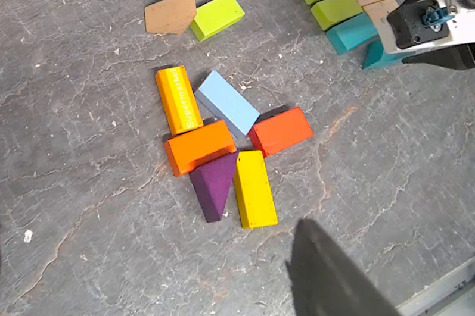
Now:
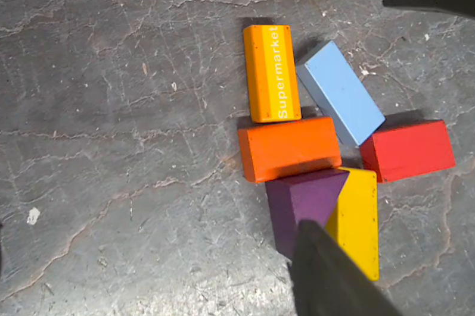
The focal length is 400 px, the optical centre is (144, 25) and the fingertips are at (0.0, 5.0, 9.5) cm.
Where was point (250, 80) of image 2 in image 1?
[165, 108]
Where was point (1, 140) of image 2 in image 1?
out of view
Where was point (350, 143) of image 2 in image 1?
[241, 136]
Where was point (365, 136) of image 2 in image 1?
[248, 128]
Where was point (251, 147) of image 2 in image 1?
[173, 151]
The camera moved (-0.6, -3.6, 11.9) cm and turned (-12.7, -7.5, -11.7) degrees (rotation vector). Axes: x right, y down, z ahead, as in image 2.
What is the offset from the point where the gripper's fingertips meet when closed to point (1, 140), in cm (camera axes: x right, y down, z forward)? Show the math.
Same point in image 1: out of view, so can't triangulate
Depth ≈ 22.7 cm
Right of the camera ≈ -8.1 cm
Down from the camera ≈ 6.1 cm
From the fingertips = (right, down, depth) − fingertips = (-8.1, 6.1, 22.7) − (0.0, 5.0, 9.5) = (-8.1, 1.1, 13.2) cm
Between the fingers? no
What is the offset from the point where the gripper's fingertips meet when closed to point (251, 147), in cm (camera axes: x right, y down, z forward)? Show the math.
Same point in image 1: (173, 151)
Lens distortion: small
Without the rotation = (173, 151) rotated by (12.7, 7.5, 11.7) degrees = (207, 68)
Shift in y = 68 − 147 = -79 px
Pixels from centre = 68 − 25 = 43 px
Depth = (focal length × move down − pixels from centre × move ahead) ÷ shift = (400 × (-3.6) − 43 × 11.9) ÷ (-79) = (-1440 − 511.7) ÷ (-79) = -1951.7 ÷ (-79) = 24.7 cm
Right of the camera ≈ 6.6 cm
Down from the camera ≈ 7.1 cm
From the fingertips = (right, down, depth) − fingertips = (6.6, 7.1, 24.7) − (0.0, 5.0, 9.5) = (6.6, 2.1, 15.2) cm
Between the fingers? no
